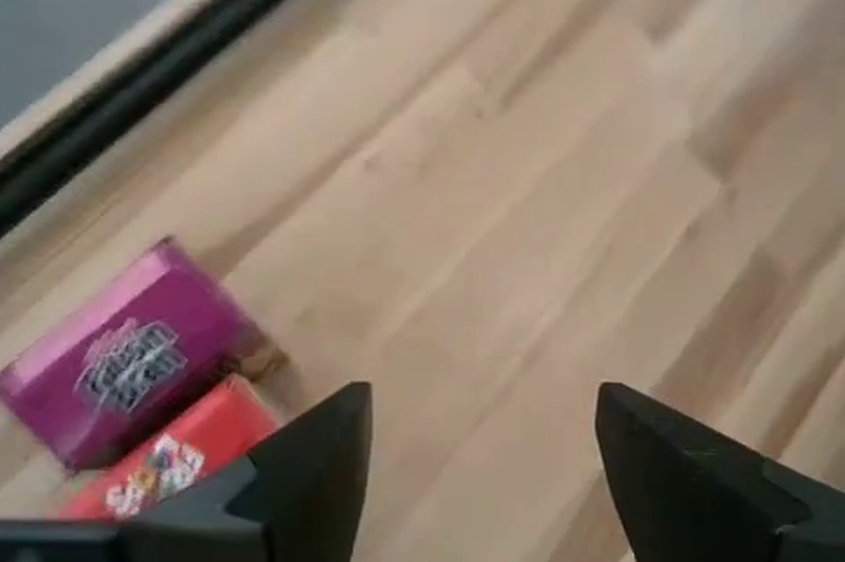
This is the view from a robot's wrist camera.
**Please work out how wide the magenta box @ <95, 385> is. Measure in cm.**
4.5 cm

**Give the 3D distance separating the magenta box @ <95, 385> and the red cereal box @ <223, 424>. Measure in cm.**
4.0 cm

